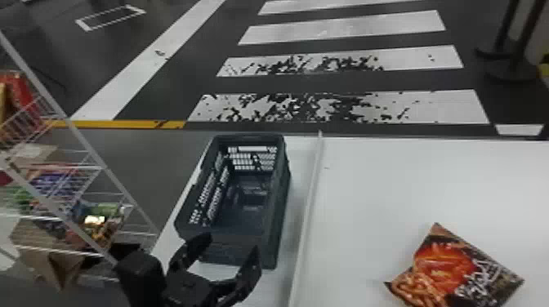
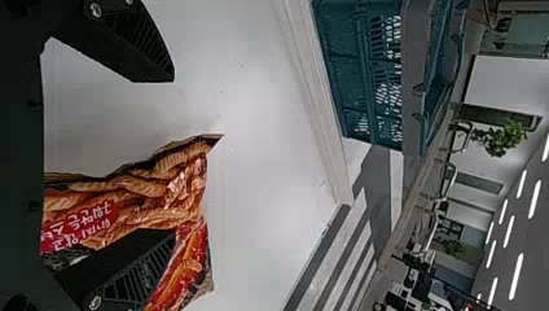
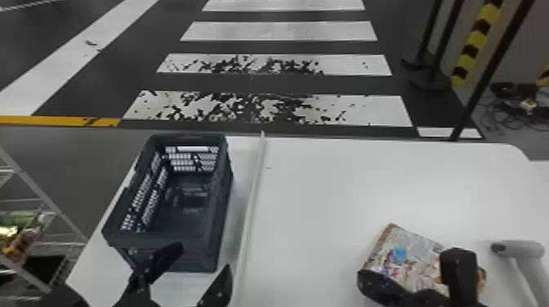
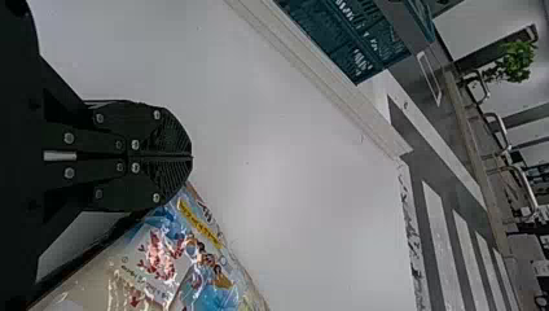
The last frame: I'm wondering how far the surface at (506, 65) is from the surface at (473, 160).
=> 271.0cm
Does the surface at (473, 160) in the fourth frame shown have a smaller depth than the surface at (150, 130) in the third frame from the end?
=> no
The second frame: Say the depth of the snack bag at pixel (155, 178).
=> 20.2cm
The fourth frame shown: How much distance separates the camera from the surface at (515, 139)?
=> 1120.4cm
